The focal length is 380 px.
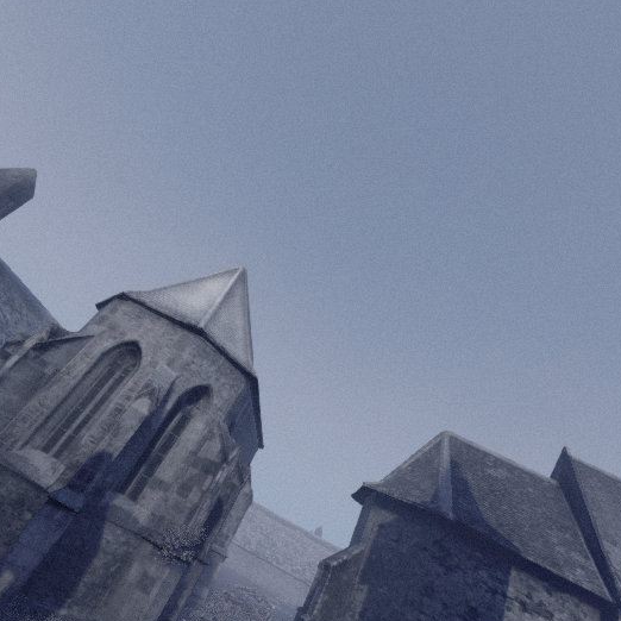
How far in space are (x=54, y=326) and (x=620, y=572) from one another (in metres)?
21.3

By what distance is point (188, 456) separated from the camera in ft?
39.7

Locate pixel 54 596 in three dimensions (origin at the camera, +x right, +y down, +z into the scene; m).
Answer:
(-5.93, 6.65, 9.62)

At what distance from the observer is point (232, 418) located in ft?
46.0

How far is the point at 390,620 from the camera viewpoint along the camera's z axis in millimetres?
13646

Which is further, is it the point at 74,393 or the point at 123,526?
the point at 74,393

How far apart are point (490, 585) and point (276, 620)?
24728 mm

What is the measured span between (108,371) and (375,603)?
12.4 meters

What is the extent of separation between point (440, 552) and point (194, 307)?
12.6 m

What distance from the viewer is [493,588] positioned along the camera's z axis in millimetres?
13651

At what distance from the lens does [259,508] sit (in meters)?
66.2

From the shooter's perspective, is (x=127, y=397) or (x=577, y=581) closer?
(x=127, y=397)

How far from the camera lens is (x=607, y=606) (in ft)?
44.0

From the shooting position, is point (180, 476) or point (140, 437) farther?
point (180, 476)

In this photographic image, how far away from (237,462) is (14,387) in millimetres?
6332

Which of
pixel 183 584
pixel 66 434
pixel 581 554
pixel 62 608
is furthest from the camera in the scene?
pixel 581 554

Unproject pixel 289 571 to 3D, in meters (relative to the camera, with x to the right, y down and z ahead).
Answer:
(-2.73, 37.26, 56.72)

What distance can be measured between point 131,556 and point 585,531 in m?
17.3

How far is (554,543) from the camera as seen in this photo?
1491cm

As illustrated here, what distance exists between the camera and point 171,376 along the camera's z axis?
11.7m

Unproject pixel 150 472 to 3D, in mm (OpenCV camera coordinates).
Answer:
(-4654, 4755, 11774)

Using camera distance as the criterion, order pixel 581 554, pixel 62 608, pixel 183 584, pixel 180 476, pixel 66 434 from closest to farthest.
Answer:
pixel 62 608, pixel 66 434, pixel 180 476, pixel 183 584, pixel 581 554

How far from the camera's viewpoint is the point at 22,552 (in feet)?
27.6
